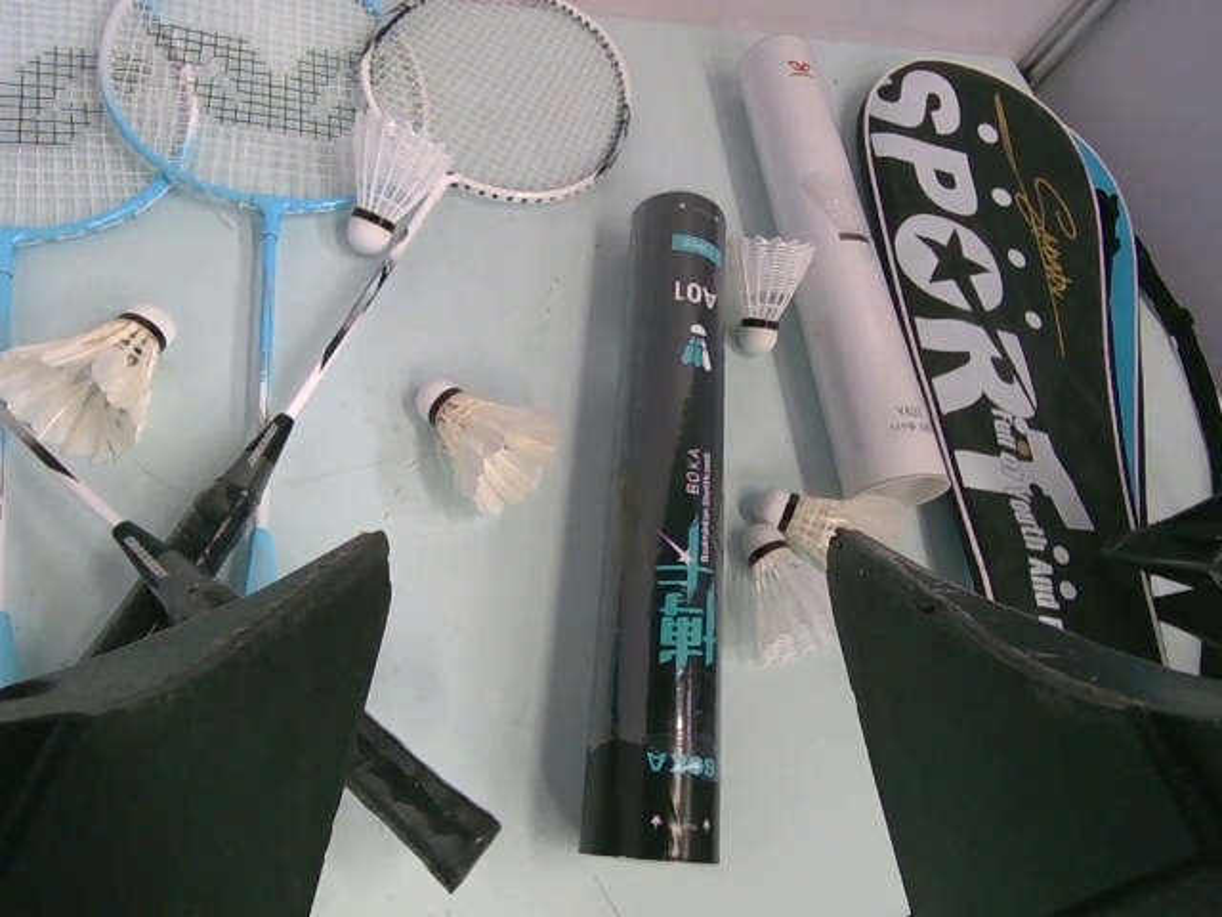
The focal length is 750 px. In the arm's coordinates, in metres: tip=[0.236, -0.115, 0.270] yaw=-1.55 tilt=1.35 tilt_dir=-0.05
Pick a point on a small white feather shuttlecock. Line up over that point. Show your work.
Small white feather shuttlecock: pixel (791, 602)
Going straight down, the gripper lands at: (461, 723)
Offset right in the picture ≈ 0.187 m
Offset up in the picture ≈ 0.071 m
Picture right, in the arm's axes = (cos(yaw), sin(yaw)) = (cos(-1.55), sin(-1.55)) = (0.021, -1.000)
Picture up, in the arm's axes = (-sin(yaw), cos(yaw)) = (1.000, 0.021)
Move = offset right · picture right + offset up · picture up = 0.187 · (0.021, -1.000) + 0.071 · (1.000, 0.021) = (0.075, -0.186) m
Goal = tip + move = (0.236, -0.115) + (0.075, -0.186) = (0.311, -0.301) m
Length of the move = √(0.075² + (-0.186)²) = 0.201 m
Lined up already (within 0.02 m)? 0.201 ≥ 0.02, so no
